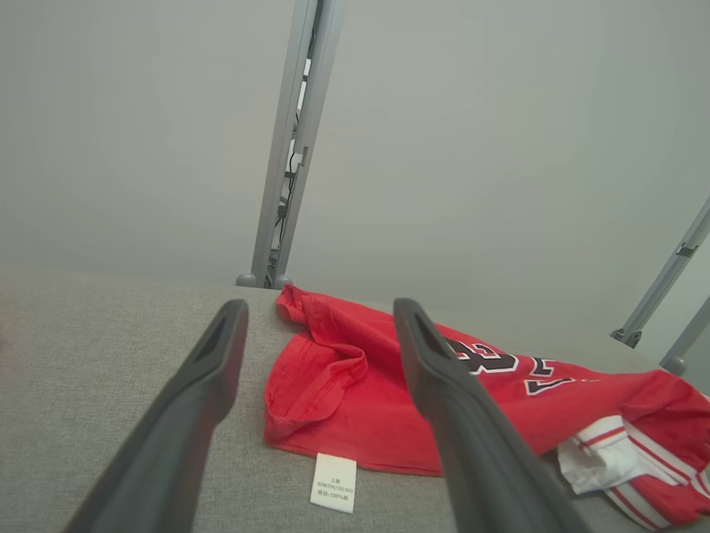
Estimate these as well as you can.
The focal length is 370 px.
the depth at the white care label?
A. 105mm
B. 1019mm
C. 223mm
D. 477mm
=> C.
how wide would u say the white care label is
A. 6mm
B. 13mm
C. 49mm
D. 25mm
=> D.
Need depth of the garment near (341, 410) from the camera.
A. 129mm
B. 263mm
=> B.
